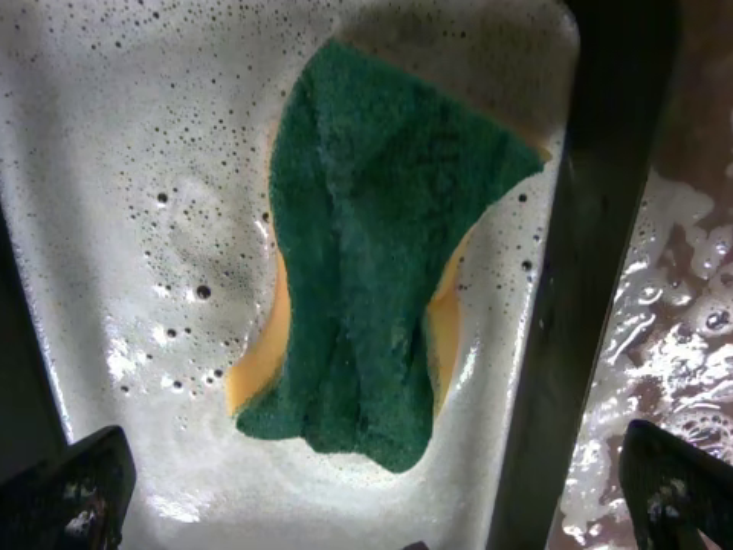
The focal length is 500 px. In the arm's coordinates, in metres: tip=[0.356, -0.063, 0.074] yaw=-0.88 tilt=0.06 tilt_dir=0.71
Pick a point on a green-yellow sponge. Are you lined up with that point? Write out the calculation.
Green-yellow sponge: at (371, 260)
Spot straight below the gripper: (378, 327)
Offset right in the image ≈ -0.002 m
Offset up in the image ≈ 0.021 m
Image right, in the arm's axes = (cos(yaw), sin(yaw)) = (cos(-0.88), sin(-0.88)) = (0.637, -0.771)
Image up, in the arm's axes = (-sin(yaw), cos(yaw)) = (0.771, 0.637)
Move = offset right · image right + offset up · image up = -0.002 · (0.637, -0.771) + 0.021 · (0.771, 0.637) = (0.015, 0.015) m
Target = tip + move = (0.356, -0.063) + (0.015, 0.015) = (0.371, -0.048) m
Length of the move = √(0.015² + 0.015²) = 0.021 m
Lined up (within 0.02 m)? 0.021 ≥ 0.02, so no
